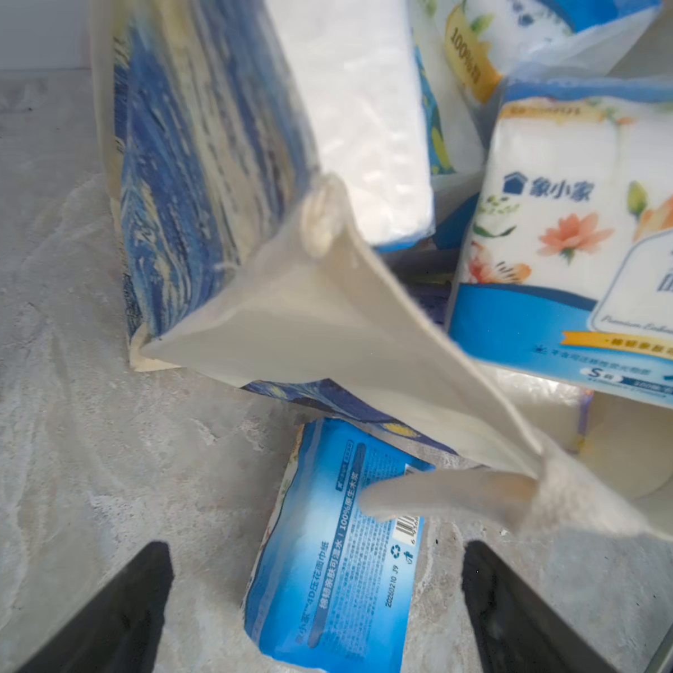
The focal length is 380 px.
jaws-to-floral blue-and-white tissue pack at (660, 276) translation (mm)	100 right, 55 up and 43 forward
